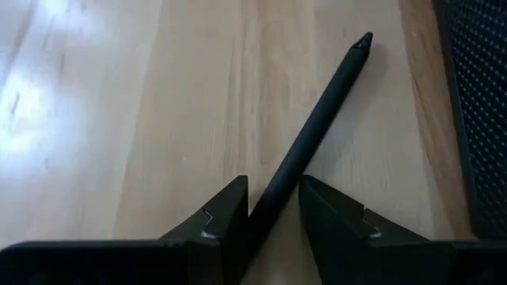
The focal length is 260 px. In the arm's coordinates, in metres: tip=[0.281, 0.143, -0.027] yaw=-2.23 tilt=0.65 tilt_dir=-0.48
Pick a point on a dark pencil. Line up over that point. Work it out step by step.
Dark pencil: at (282, 184)
Where the gripper would land: (278, 189)
Gap right in the picture ~ 0.002 m
Gap up in the picture ~ -0.001 m
Picture right, in the arm's axes = (cos(yaw), sin(yaw)) = (cos(-2.23), sin(-2.23)) = (-0.612, -0.790)
Picture up, in the arm's axes = (-sin(yaw), cos(yaw)) = (0.790, -0.612)
Move = gap right * picture right + gap up * picture up = 0.002 * (-0.612, -0.790) + (-0.001) * (0.790, -0.612) = (-0.002, -0.001) m
Target = tip + move = (0.281, 0.143) + (-0.002, -0.001) = (0.279, 0.142) m
Length of the move = sqrt((-0.002)**2 + (-0.001)**2) = 0.002 m
Lined up already (within 0.02 m)? 0.002 < 0.02, so yes
